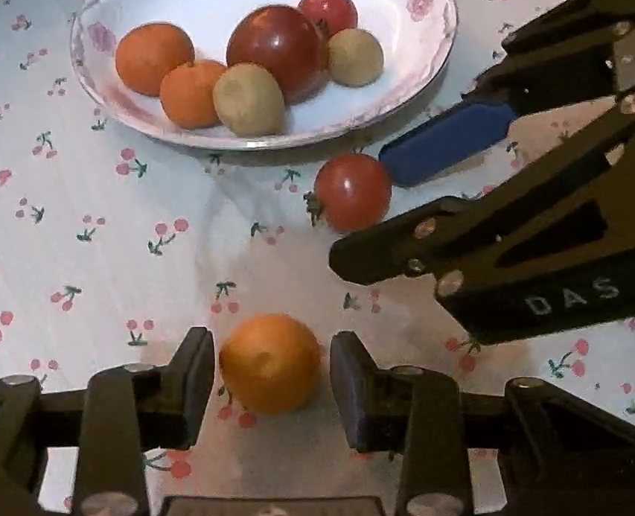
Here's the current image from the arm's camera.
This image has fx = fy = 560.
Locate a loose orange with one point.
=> (270, 361)
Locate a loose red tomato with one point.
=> (353, 191)
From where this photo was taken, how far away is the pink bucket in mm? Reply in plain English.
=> I'd need a view that shows the pink bucket, and this one doesn't.
